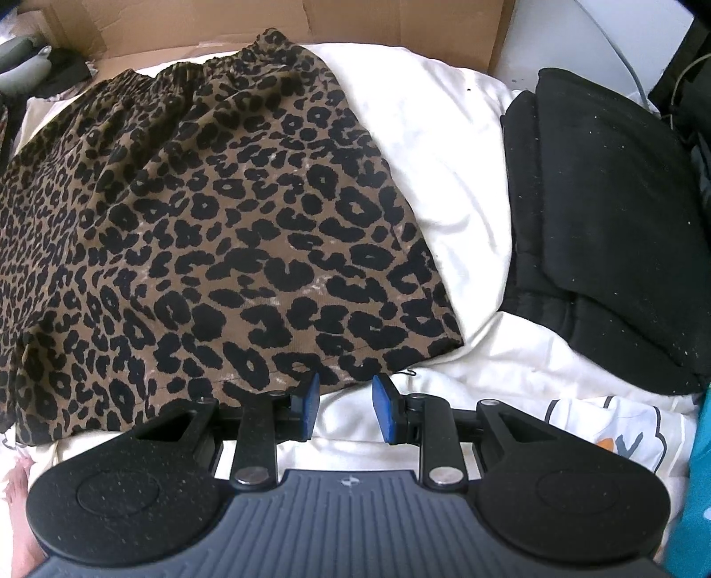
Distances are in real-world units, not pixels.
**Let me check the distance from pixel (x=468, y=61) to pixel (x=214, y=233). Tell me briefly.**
They're about 354 millimetres apart.

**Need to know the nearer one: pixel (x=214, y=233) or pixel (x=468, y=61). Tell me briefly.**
Pixel (x=214, y=233), it seems.

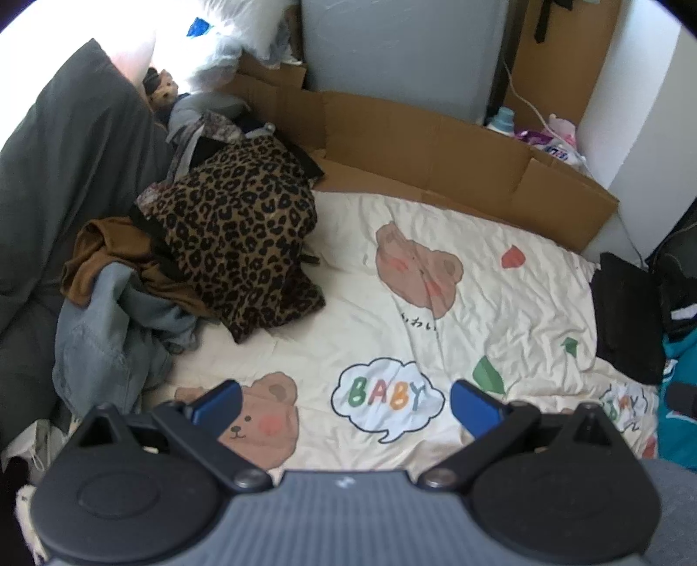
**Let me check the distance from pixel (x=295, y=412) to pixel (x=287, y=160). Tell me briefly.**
They're about 468 millimetres apart.

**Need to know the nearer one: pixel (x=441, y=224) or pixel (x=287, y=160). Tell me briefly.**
Pixel (x=287, y=160), it seems.

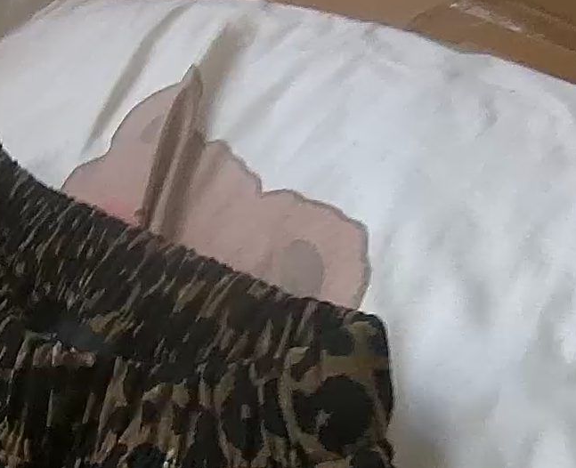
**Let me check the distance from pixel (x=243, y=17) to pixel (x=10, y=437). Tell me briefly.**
They're about 297 millimetres apart.

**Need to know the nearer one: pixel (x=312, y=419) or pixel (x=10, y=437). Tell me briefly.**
Pixel (x=312, y=419), it seems.

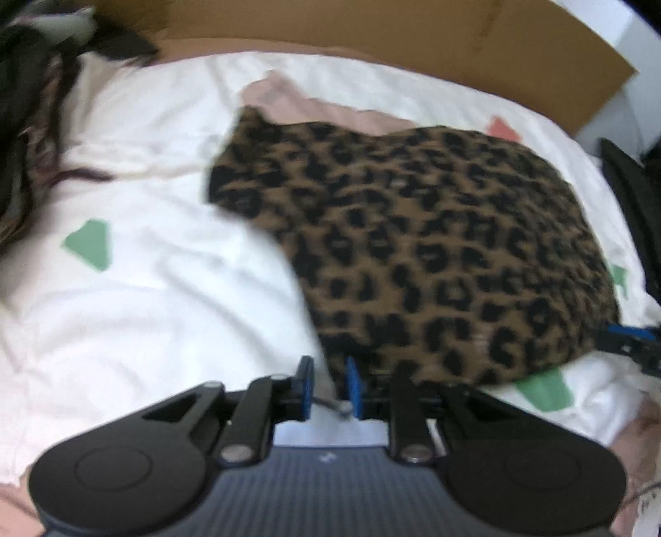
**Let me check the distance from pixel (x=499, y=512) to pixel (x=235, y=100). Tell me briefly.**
They're about 328 millimetres apart.

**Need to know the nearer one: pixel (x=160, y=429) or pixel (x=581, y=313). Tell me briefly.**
Pixel (x=160, y=429), it seems.

